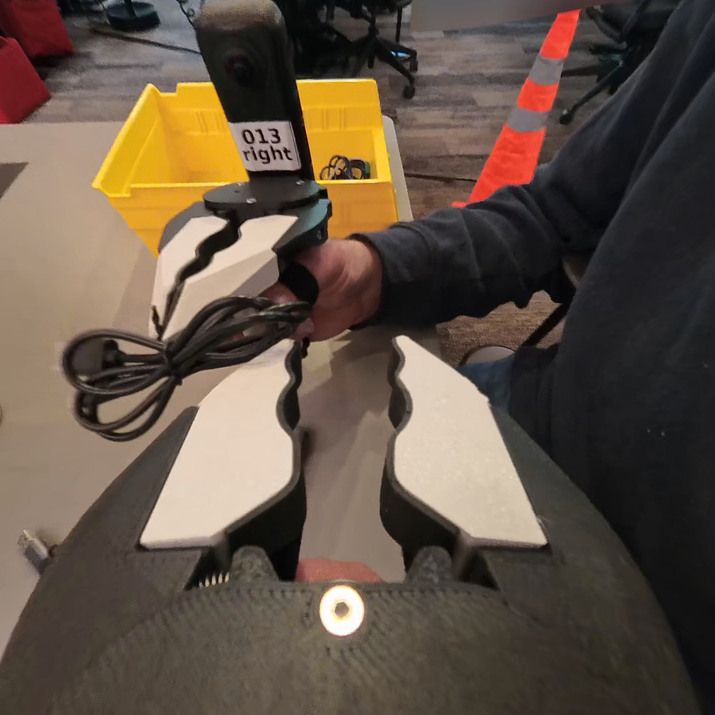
How far from the camera would you say the spot at column 488, row 73 is? Measure in inches.
Answer:
Roughly 94.6 inches from the viewpoint.
Camera distance of the orange cone at column 527, row 103? Measure in inches.
Answer:
It's about 43.3 inches away.
Need the closer of the loose plug at column 33, row 547 and the spot at column 436, row 138 to the camera.
Answer:
Pretty sure it's the loose plug at column 33, row 547.
How far back from the lens is the spot at column 300, row 49? Measure in inches.
Answer:
90.4 inches, roughly.
Where along the depth axis is the spot at column 41, row 427, counting from the camera? Measure in inches.
Answer:
That's 11.8 inches.
How far is the spot at column 3, row 58 from where the picture was taken? Measure in inches.
Answer:
71.7 inches or so.
From where the camera sits, does the spot at column 352, row 428 lie nearer than the spot at column 390, row 503? Write 1 for yes and 0 for no.
Answer:
0
How far would I have to move to get from the loose plug at column 33, row 547 to the orange cone at column 527, row 103 in a straight line? Measure in inches.
Answer:
Just about 57.2 inches.
